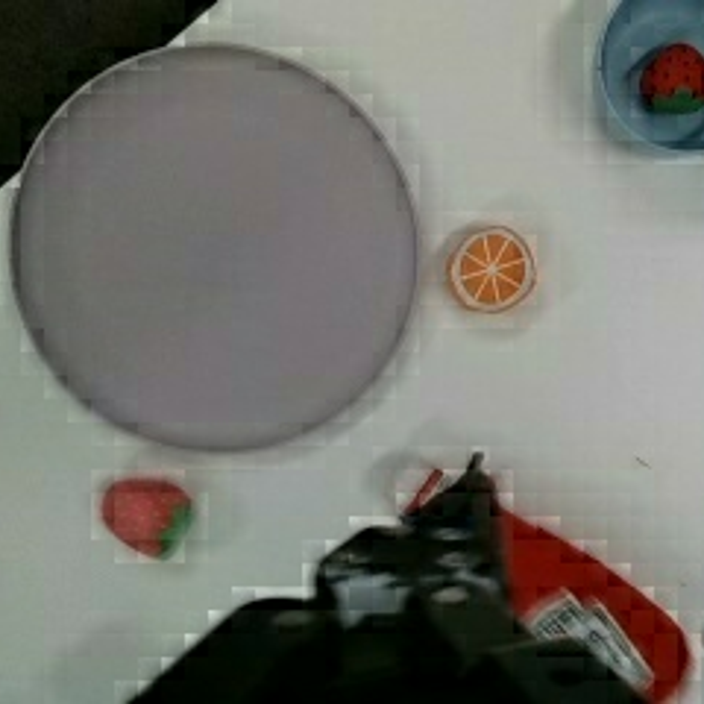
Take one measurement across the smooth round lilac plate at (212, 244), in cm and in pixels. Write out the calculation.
Real size: about 24.8 cm
Edge pixels: (13, 247), (418, 247)
Apparent size = 418 - 13 = 405 px
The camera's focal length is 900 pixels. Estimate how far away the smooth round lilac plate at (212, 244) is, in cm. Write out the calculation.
Distance from the camera = focal length * real size / apparent size = 900 * 24.8 / 405 = 55.1 cm
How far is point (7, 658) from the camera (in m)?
0.58
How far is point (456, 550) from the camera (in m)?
0.12
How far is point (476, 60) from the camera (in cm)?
58.2
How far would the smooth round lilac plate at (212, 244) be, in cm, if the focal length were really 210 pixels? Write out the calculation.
Distance from the camera = focal length * real size / apparent size = 210 * 24.8 / 405 = 12.9 cm
